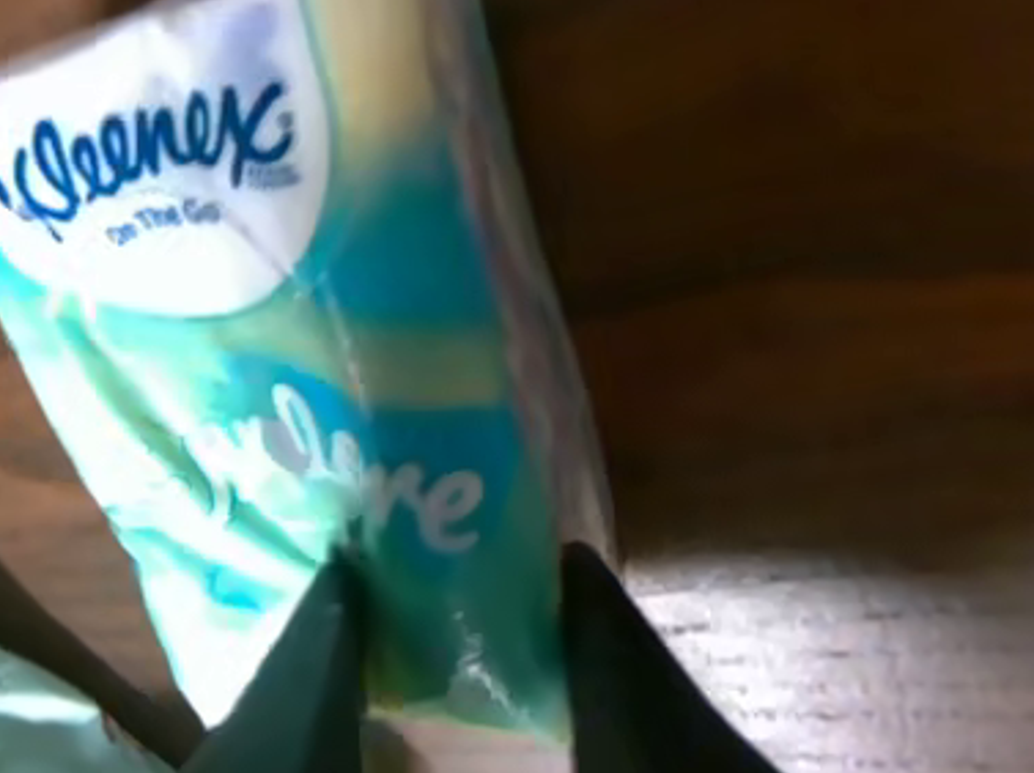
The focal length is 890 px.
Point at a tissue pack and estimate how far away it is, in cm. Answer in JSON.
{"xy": [256, 335], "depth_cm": 7.6}
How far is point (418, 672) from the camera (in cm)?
8.2
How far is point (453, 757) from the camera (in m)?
0.118
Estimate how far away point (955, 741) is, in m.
0.092
